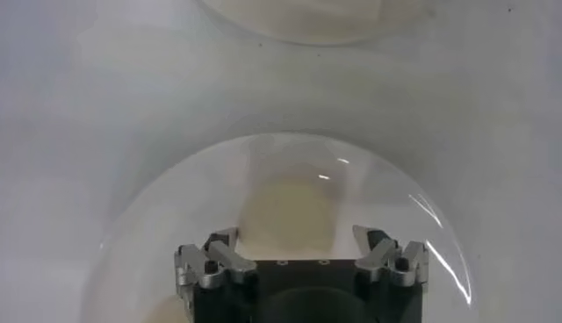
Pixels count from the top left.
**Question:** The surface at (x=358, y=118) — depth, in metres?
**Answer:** 0.24 metres

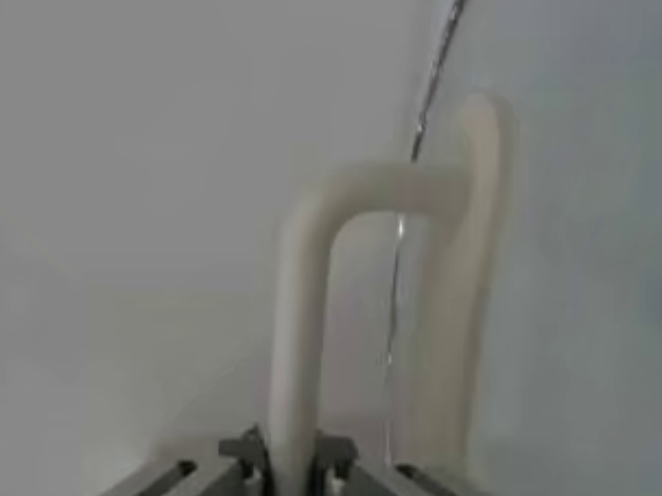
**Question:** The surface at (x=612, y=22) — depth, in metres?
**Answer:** 0.34 metres

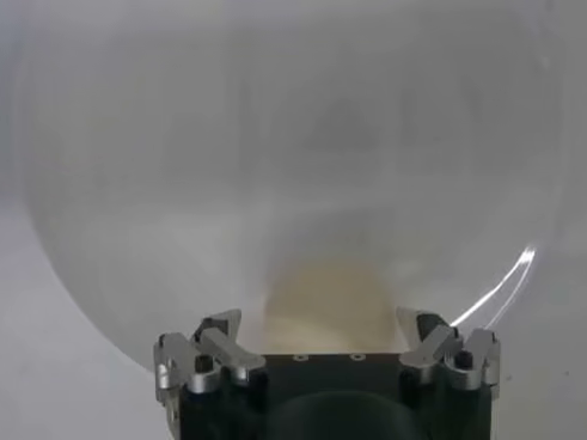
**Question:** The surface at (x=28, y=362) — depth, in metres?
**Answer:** 0.24 metres

